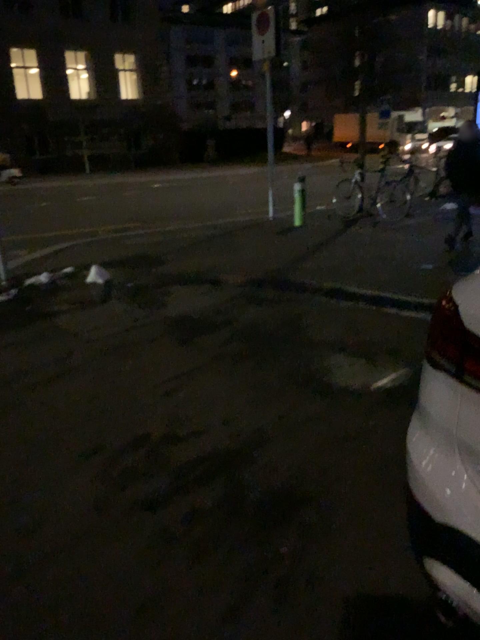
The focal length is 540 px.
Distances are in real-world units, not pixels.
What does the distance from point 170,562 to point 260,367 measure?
5.60 ft

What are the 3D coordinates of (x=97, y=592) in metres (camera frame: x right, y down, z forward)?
(-0.47, 0.93, 1.77)

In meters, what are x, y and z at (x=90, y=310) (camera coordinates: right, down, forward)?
(-1.28, -0.03, 4.61)

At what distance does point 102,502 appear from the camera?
2.21m

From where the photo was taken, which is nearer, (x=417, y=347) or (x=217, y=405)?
(x=217, y=405)

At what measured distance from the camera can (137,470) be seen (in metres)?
2.43

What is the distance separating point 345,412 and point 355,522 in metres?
0.89

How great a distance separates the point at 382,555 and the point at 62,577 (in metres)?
1.12

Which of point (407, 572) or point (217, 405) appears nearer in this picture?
point (407, 572)

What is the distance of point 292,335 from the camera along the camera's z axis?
4.01 m

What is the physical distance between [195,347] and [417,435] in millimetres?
2510

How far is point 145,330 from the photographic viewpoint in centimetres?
416

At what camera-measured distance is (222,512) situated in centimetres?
215

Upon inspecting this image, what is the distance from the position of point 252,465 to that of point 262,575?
0.65 m

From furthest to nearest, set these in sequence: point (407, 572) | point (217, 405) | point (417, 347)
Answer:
point (417, 347) > point (217, 405) > point (407, 572)

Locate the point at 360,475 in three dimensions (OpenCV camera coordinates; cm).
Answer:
(53, 72, 237)

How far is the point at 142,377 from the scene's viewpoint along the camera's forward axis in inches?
132

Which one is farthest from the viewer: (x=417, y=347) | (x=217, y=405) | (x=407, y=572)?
(x=417, y=347)

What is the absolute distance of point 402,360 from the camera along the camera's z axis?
3580mm

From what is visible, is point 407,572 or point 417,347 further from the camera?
point 417,347

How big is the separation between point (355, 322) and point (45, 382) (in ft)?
7.78

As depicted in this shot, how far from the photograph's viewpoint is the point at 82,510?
2.16 metres

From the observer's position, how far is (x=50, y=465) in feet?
8.09
